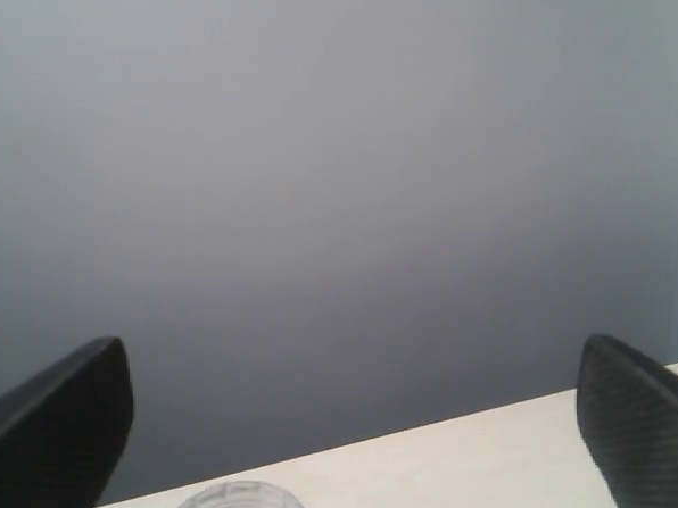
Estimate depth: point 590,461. About 0.536 m
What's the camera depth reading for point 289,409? About 0.907 m
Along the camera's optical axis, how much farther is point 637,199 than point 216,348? About 0.209 m
